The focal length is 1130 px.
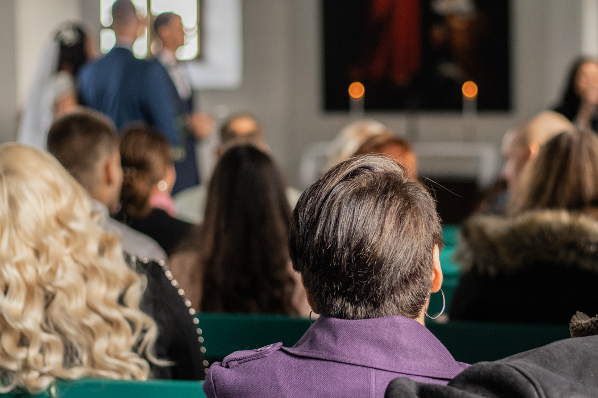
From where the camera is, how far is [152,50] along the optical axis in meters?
11.6

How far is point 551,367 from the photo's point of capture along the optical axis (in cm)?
119

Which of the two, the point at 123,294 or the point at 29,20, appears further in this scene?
the point at 29,20

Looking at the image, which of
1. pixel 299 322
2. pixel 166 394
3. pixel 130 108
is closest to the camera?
pixel 166 394

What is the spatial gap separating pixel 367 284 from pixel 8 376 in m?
1.02

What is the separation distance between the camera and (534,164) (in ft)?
10.8

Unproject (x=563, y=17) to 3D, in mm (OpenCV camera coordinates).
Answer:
(2394, -1649, 10079)

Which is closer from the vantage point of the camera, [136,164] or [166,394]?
[166,394]

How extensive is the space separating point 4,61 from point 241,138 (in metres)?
4.78

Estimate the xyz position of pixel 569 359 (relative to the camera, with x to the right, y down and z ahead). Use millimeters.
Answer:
(291, 173, 1194)

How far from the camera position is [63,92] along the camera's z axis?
8050 millimetres

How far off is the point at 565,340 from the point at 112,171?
2.59 m

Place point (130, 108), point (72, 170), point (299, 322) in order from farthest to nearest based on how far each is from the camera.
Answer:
point (130, 108) > point (72, 170) > point (299, 322)

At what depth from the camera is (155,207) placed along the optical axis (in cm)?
413

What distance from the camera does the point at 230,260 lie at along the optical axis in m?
3.38

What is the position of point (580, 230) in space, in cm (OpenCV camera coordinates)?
(74, 8, 290)

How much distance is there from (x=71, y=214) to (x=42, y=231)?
0.08 meters

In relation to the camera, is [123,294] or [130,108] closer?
[123,294]

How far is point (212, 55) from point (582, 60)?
545cm

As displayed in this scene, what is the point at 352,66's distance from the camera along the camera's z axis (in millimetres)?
11299

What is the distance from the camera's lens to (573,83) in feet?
23.4

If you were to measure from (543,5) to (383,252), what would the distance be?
9.69 metres

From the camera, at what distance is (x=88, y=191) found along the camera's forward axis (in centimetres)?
363
